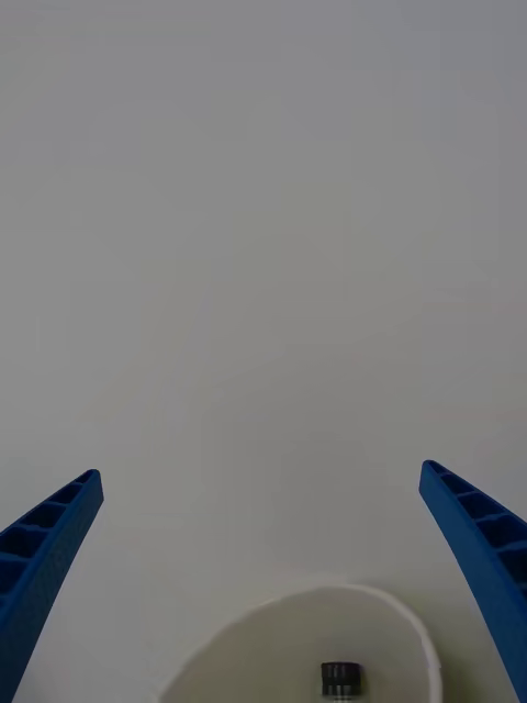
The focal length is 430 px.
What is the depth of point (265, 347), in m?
0.34
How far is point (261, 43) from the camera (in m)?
0.32
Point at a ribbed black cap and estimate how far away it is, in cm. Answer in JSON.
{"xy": [335, 679], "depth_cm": 33.9}
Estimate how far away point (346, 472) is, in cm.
32.2
